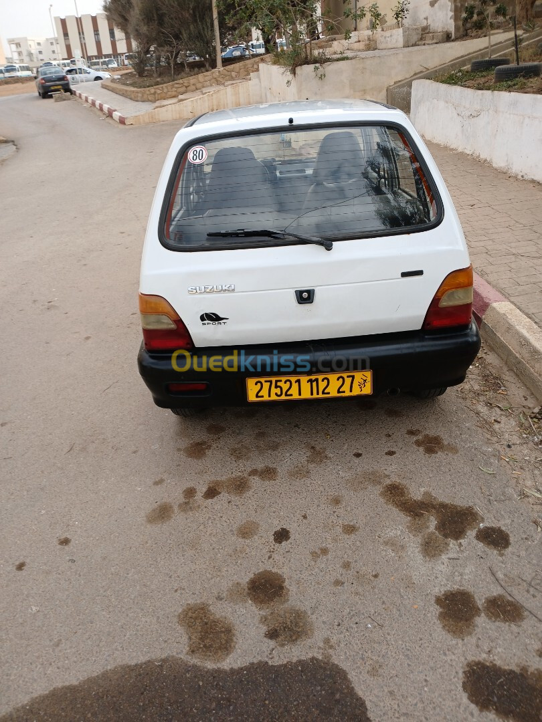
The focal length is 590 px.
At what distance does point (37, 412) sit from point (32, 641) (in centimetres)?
185

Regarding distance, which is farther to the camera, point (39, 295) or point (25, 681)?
point (39, 295)

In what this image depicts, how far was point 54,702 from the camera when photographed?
1.99 meters

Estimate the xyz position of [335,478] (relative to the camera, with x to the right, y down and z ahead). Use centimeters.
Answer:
(32, 59, 297)

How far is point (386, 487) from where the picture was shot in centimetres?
288

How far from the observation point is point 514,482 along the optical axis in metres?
2.85

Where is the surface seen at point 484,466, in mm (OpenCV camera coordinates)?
(1073, 529, 2979)

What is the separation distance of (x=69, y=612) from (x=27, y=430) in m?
1.58

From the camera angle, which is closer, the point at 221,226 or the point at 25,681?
the point at 25,681

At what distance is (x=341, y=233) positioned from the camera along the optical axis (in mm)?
2812

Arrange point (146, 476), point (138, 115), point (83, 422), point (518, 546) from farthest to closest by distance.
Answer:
point (138, 115)
point (83, 422)
point (146, 476)
point (518, 546)

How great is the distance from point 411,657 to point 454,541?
615 mm

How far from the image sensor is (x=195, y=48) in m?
22.6

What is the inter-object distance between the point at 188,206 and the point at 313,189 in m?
0.62

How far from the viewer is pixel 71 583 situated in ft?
8.08

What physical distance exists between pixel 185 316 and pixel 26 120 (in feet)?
74.0

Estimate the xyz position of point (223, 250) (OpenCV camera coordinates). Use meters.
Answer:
(-0.22, -0.52, 2.81)

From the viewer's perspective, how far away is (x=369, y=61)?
1391 cm

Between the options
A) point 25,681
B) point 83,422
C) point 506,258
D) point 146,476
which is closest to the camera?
point 25,681

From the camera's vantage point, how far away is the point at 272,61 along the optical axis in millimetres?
18047

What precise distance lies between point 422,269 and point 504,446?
3.53 feet

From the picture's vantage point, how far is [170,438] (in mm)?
3434

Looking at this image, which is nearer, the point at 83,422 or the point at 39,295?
the point at 83,422
